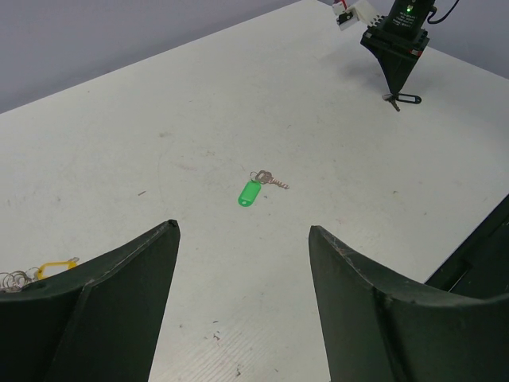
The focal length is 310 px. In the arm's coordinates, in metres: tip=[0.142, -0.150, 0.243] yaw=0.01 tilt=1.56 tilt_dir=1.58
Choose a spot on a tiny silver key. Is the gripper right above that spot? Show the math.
Tiny silver key: at (264, 177)
Where the gripper would land: (252, 348)
Error right in the image ≈ 0.014 m
Error up in the image ≈ 0.241 m
Image right, in the arm's axes = (cos(yaw), sin(yaw)) = (cos(0.01), sin(0.01)) = (1.000, 0.010)
Image up, in the arm's axes = (-sin(yaw), cos(yaw)) = (-0.010, 1.000)
Move = error right × image right + error up × image up = 0.014 × (1.000, 0.010) + 0.241 × (-0.010, 1.000) = (0.012, 0.241) m
New position = tip + move = (0.142, -0.150) + (0.012, 0.241) = (0.154, 0.091) m
Distance to move = √(0.012² + 0.241²) = 0.241 m
Lined up (within 0.02 m)? 0.241 ≥ 0.02, so no
